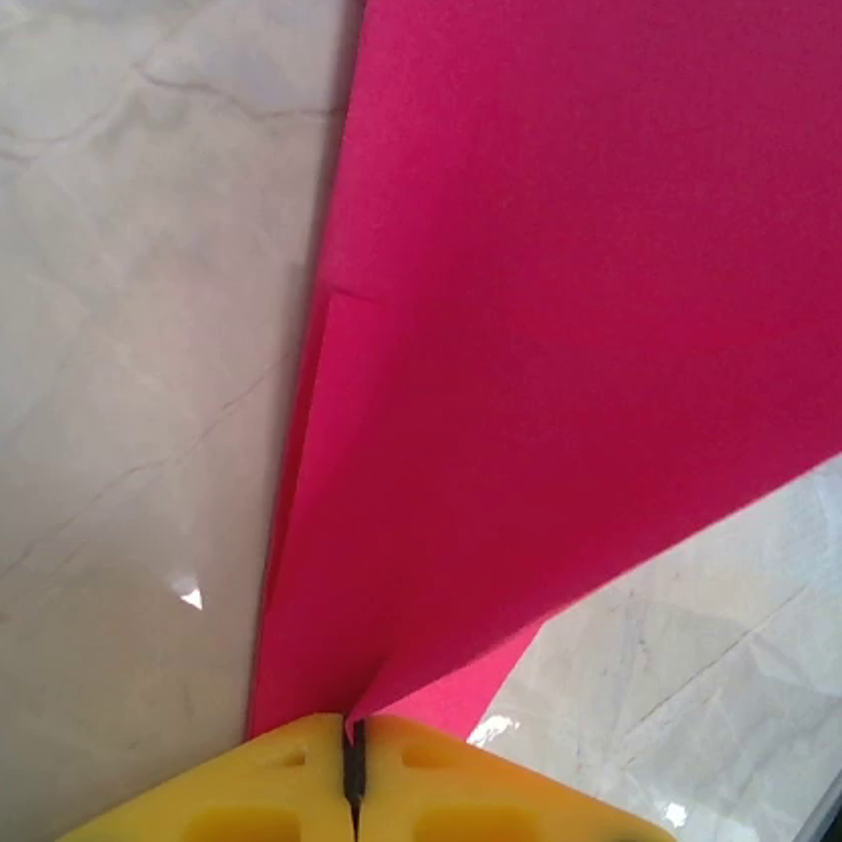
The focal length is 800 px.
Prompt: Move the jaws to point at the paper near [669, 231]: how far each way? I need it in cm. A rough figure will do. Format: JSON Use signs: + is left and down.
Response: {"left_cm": -3, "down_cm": -6}

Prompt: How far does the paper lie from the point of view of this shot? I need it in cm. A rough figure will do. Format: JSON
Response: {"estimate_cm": 8}

